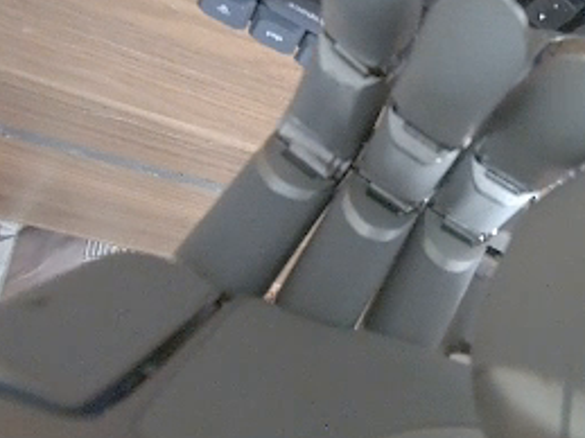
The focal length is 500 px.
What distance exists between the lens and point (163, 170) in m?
0.42

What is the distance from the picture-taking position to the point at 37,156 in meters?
0.46

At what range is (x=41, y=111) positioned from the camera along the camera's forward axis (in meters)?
0.38

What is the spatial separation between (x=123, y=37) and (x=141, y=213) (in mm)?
269

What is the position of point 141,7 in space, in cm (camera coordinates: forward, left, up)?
(25.4, 6.2, 8.7)

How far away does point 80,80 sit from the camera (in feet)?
1.08

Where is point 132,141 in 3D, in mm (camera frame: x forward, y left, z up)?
(389, 100, 49)

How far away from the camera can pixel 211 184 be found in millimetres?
421

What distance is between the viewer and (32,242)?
0.69 metres

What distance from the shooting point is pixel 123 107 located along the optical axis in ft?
1.14

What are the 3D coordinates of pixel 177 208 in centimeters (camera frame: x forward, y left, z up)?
(49.5, 9.2, 0.9)

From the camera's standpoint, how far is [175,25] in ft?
0.85

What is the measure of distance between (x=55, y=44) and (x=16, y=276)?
1.445 feet

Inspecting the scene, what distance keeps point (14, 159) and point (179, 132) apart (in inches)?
7.41

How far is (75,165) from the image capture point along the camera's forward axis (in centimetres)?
45.7
